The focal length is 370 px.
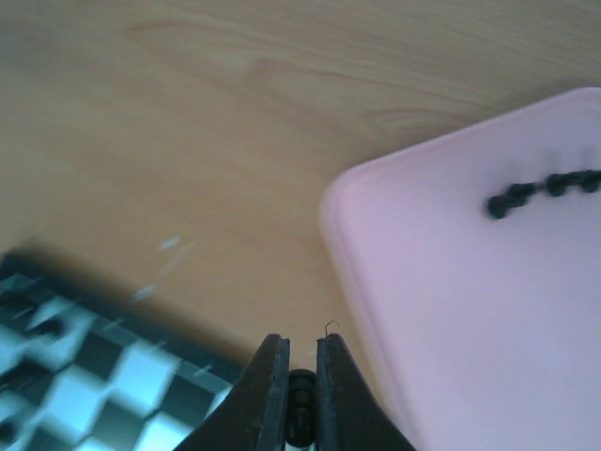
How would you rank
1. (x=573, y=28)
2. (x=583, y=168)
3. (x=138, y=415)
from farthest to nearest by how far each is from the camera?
1. (x=573, y=28)
2. (x=583, y=168)
3. (x=138, y=415)

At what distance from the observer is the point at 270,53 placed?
10.75 inches

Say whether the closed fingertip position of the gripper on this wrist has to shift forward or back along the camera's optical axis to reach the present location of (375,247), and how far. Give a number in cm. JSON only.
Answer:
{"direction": "forward", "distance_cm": 14.7}

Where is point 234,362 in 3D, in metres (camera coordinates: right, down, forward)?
(-0.042, 0.087, 0.233)

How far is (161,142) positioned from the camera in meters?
0.266

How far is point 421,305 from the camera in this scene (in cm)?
23.6

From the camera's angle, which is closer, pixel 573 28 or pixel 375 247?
pixel 375 247

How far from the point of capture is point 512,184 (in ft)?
0.795

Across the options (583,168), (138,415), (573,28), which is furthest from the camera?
(573,28)

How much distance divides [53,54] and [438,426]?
382mm

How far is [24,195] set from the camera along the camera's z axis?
0.869 feet

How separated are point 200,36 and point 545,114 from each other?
0.255 m

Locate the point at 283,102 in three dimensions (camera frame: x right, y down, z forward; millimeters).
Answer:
(-13, -88, 266)

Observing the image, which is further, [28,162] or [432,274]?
[28,162]

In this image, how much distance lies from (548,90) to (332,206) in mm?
175

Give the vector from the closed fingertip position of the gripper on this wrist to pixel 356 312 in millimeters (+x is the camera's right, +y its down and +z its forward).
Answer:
(35, 23, 143)

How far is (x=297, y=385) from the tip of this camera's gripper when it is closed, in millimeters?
9

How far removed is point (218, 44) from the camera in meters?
0.277

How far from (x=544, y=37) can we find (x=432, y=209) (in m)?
0.155

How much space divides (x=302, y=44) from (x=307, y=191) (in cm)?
11.3

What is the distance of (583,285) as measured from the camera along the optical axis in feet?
0.762

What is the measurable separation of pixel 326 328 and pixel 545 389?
0.456 feet

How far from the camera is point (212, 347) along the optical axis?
9.46 inches

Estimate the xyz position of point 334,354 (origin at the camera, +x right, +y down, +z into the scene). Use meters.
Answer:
(0.007, 0.027, 0.076)

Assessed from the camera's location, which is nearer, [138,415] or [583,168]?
[138,415]

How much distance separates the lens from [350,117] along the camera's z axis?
0.261 meters

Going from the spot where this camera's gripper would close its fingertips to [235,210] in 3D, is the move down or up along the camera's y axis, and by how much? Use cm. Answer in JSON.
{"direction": "up", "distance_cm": 4.3}
